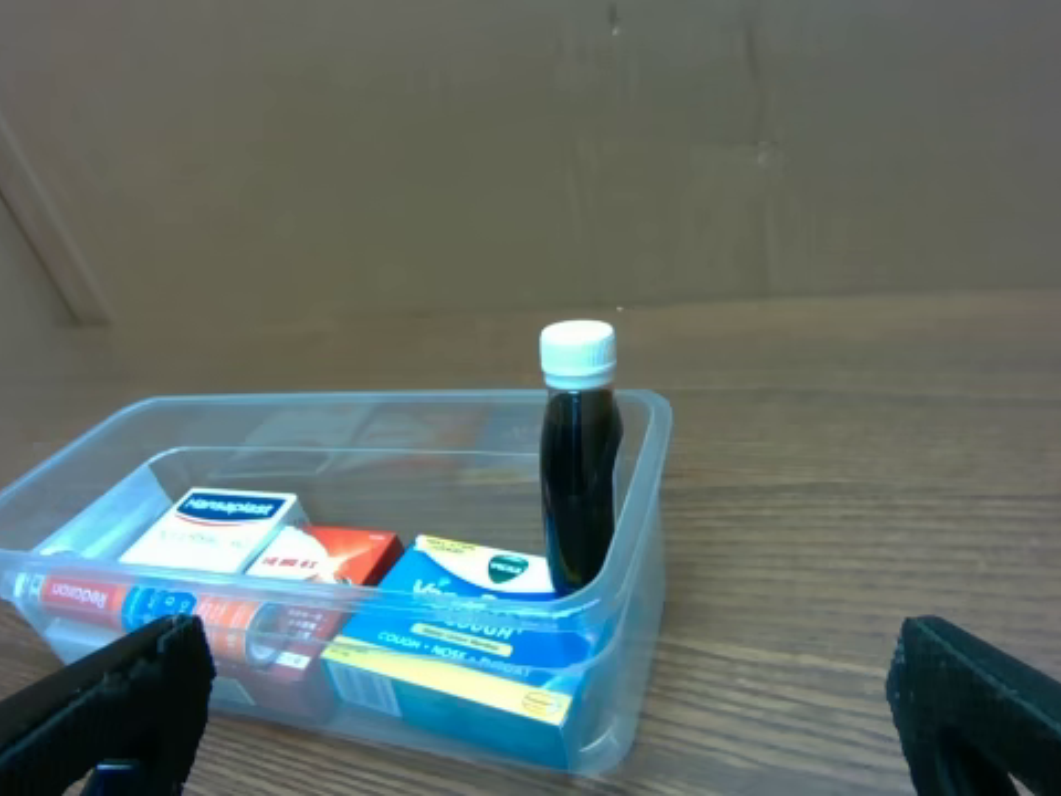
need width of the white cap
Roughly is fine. 0.03 m
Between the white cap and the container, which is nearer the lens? the white cap
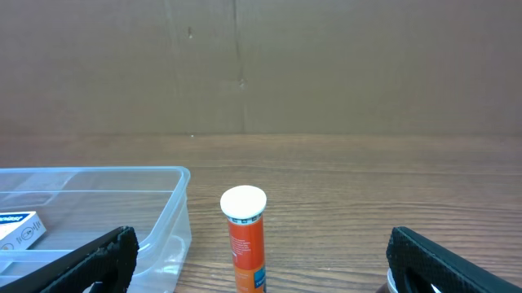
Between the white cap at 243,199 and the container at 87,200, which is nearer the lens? the white cap
